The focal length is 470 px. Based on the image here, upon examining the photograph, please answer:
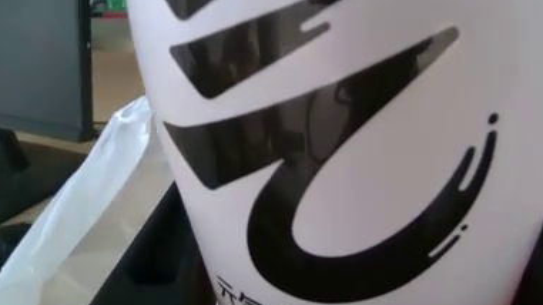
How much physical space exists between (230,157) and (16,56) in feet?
1.74

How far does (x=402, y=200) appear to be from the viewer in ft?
0.19

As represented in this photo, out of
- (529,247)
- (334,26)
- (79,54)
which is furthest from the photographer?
(79,54)

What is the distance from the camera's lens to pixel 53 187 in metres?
0.62

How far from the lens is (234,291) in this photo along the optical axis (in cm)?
7.7

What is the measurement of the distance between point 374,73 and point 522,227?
0.04 meters

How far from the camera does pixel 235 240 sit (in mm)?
70

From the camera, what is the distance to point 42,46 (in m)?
0.49

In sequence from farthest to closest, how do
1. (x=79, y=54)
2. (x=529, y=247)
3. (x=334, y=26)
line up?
1. (x=79, y=54)
2. (x=529, y=247)
3. (x=334, y=26)

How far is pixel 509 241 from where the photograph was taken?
0.07 metres

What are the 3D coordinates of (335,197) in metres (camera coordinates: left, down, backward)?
(-0.008, 0.006, -0.060)

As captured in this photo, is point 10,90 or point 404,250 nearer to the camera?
point 404,250

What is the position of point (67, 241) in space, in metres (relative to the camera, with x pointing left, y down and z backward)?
(0.176, 0.078, -0.421)

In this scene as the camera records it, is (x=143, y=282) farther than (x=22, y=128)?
No

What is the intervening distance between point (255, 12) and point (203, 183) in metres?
0.03

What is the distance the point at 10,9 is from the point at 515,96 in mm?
560

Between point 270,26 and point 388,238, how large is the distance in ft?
0.10

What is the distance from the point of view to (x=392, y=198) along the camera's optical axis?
0.06 meters

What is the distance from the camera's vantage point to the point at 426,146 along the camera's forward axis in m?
0.06

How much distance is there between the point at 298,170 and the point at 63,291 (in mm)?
413

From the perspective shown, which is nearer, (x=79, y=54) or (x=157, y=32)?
(x=157, y=32)

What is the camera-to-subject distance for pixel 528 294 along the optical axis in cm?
7.8

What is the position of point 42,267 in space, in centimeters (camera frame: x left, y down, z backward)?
(18.7, 9.4, -39.8)
